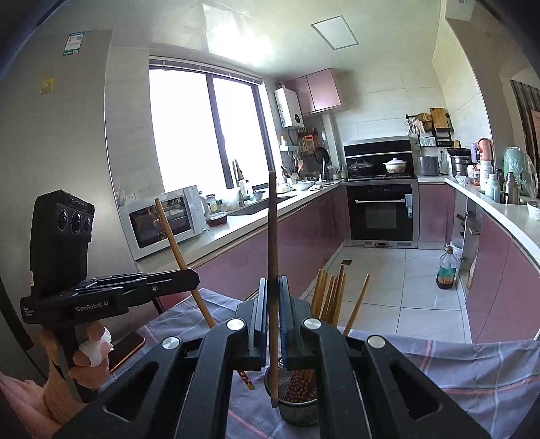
Straight-line distance, the phone at [124, 349] to the surface at [414, 248]: two hundred fifty-two centimetres.
In this image, the depth of the phone at [124, 349] is roughly thirty-six centimetres.
Taking depth into account, the surface at [261, 174] and the surface at [345, 125] are one hundred thirty-seven centimetres apart.
